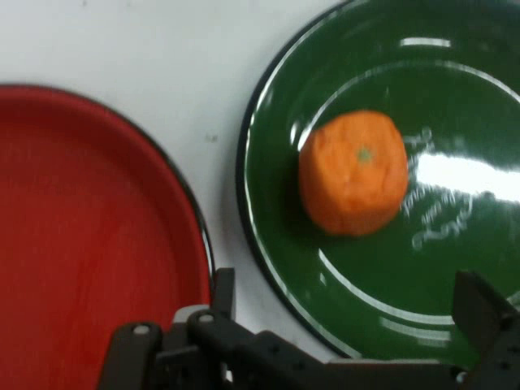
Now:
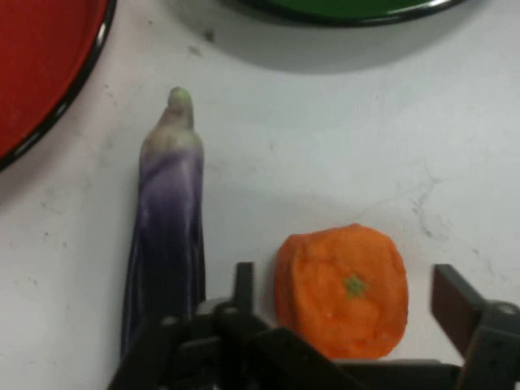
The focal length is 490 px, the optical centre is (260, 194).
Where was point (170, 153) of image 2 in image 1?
out of view
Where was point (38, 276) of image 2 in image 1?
out of view
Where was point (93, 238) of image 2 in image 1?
out of view
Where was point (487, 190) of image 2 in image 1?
out of view
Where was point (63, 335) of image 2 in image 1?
out of view
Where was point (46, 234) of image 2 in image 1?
out of view
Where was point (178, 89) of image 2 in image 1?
out of view
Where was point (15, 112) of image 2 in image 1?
out of view
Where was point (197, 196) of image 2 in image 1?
out of view
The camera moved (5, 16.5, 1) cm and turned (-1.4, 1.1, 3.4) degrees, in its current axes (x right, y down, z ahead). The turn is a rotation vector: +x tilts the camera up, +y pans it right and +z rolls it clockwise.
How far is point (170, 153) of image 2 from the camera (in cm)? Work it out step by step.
Match in image 1: out of view, so can't triangulate
Depth ≈ 21.9 cm
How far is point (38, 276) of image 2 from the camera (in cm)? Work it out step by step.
Match in image 1: out of view, so can't triangulate
Depth ≈ 24.1 cm
